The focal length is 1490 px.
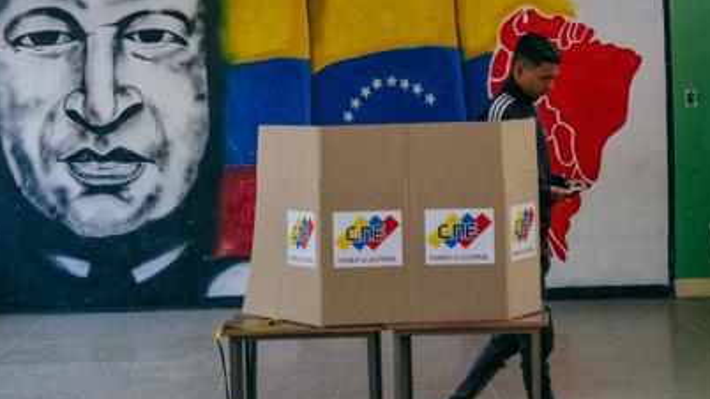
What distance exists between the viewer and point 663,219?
36.3 ft

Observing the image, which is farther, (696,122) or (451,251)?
(696,122)

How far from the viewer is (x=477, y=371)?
19.8ft

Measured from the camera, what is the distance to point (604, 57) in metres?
11.0

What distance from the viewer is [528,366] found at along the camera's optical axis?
5.74 m

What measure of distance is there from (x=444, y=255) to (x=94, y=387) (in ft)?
10.9

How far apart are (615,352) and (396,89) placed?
294 centimetres

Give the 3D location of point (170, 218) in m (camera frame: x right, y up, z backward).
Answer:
(-1.36, -0.14, -10.91)

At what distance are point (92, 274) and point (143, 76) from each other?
1.51m

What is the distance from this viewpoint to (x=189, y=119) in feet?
35.7

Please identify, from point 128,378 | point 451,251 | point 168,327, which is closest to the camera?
point 451,251

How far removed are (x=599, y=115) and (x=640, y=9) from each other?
2.74 ft

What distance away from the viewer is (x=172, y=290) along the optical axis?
1094 centimetres

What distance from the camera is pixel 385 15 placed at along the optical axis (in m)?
10.9

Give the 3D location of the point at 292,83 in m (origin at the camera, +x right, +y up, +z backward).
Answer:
(-0.46, 0.85, -10.87)

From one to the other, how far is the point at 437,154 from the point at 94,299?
19.9 feet

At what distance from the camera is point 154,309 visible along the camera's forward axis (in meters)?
10.9

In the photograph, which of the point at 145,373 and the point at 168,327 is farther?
the point at 168,327

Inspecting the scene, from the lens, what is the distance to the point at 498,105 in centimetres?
584

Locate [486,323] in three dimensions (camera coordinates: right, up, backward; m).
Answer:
(0.47, -0.44, -5.29)

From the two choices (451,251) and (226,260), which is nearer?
(451,251)

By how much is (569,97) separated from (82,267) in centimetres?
380

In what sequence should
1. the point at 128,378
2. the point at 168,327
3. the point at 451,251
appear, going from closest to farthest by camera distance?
the point at 451,251 → the point at 128,378 → the point at 168,327
